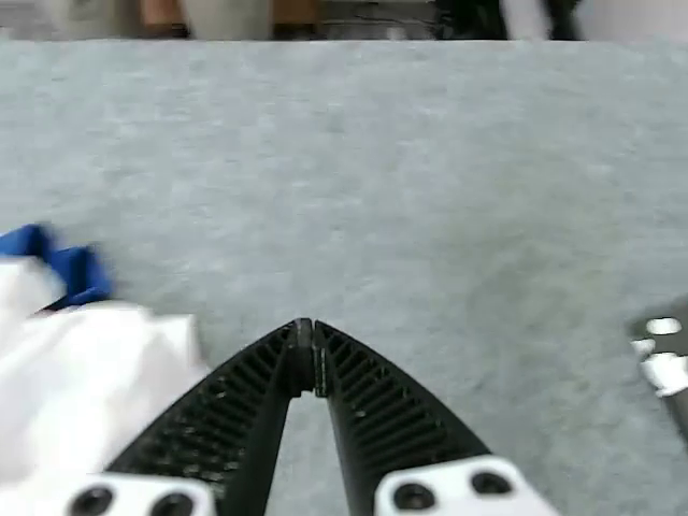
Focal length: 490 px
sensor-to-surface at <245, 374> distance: 108 mm
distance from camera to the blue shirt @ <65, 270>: 309 mm
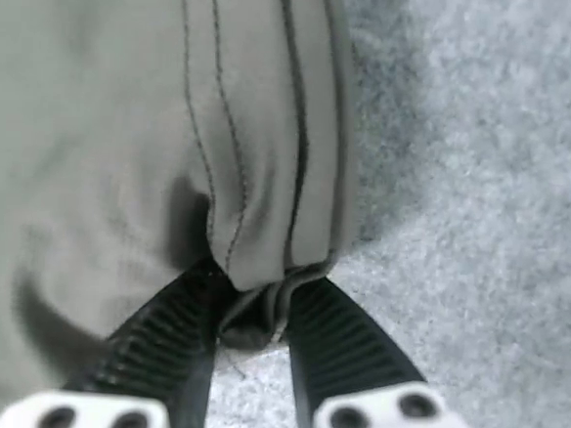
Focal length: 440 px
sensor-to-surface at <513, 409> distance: 140 mm
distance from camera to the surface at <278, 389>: 143 mm
